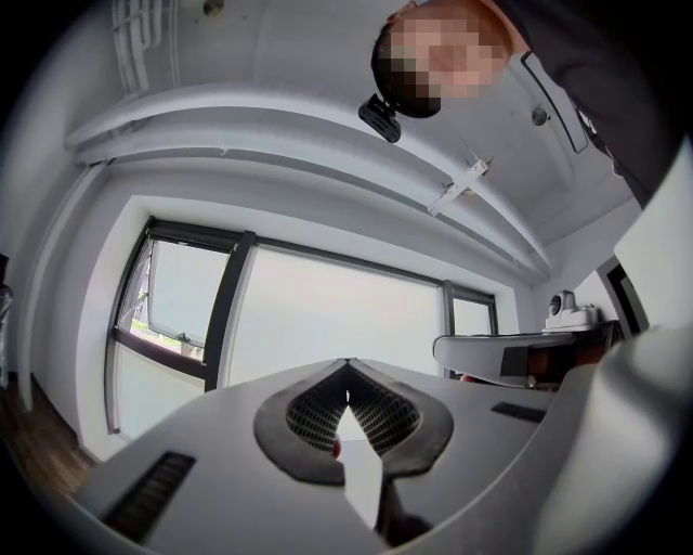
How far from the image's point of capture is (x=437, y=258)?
1.032 m

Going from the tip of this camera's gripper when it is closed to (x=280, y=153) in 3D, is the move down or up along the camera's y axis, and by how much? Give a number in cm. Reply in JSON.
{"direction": "up", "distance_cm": 64.6}

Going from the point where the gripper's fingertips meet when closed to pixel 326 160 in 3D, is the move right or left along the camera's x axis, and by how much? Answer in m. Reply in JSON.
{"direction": "left", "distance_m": 0.104}

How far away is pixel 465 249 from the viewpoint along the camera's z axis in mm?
1188

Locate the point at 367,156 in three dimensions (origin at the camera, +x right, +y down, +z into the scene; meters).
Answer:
(0.098, -0.576, 0.656)

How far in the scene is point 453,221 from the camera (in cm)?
98.8

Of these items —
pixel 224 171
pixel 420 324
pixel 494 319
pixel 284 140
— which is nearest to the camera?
pixel 284 140

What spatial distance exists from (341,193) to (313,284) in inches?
23.63

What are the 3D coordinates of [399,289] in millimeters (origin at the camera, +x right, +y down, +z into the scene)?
(419, 82, 1274)

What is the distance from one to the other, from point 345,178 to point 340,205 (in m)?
0.155

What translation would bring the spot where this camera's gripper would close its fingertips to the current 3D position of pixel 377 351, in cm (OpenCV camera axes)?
(20.5, 44.7, 96.3)

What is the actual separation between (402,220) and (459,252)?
57.3cm

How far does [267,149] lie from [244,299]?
82.7 centimetres

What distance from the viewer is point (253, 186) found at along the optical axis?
30.24 inches

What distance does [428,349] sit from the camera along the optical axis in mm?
1210

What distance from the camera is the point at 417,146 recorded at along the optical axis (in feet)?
1.823

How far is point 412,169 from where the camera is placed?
713 mm

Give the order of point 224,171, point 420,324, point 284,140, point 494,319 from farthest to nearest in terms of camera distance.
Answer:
point 494,319
point 420,324
point 224,171
point 284,140

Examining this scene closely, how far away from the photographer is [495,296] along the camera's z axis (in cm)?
157.2

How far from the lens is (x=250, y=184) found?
76.4 centimetres

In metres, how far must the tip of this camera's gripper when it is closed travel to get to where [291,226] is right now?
0.886

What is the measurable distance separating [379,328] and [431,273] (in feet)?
2.039

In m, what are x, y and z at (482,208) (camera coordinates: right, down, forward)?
(0.903, -0.475, 0.856)

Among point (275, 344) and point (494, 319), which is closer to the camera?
point (275, 344)

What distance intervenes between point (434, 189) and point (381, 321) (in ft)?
2.997

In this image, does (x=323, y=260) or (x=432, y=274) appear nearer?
(x=323, y=260)
